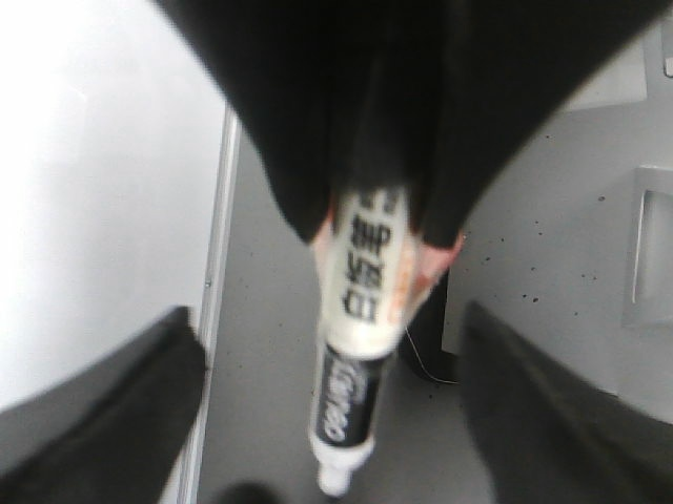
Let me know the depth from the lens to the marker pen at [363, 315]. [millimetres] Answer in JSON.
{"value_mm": 79}
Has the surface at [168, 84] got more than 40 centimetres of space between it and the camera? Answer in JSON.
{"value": false}
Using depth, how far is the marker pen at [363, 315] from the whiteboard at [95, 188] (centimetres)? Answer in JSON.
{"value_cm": 26.2}
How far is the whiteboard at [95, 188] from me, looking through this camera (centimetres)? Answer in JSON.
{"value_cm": 29.6}
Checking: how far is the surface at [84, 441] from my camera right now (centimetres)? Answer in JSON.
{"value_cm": 6.6}
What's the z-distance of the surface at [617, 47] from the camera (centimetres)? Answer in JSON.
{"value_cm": 6.0}
